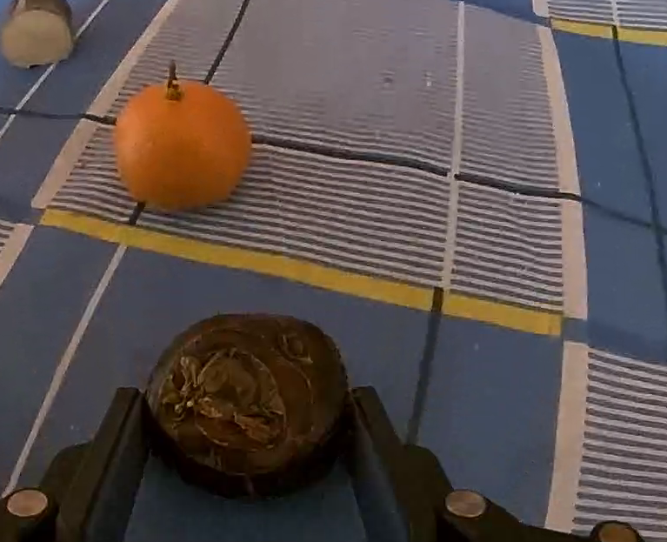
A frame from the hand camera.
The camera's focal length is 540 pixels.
The actual distance between point <616, 449> and the dark round fruit seen at <250, 404> is close to 10cm.
From the viewpoint of this photo, the dark round fruit seen at <250, 404> is 10cm away.
Looking through the camera, point <616, 449> is about 12cm away.
Measured from the camera, the farther of point <492, 346> and point <216, 324> is point <492, 346>.
From the lens, point <21, 146> is about 17cm away.
Point <263, 491> sits 10cm from the camera.
The estimated depth of point <379, 9> from the camera is 21cm.
Point <598, 518> lies at roughly 11cm from the camera.
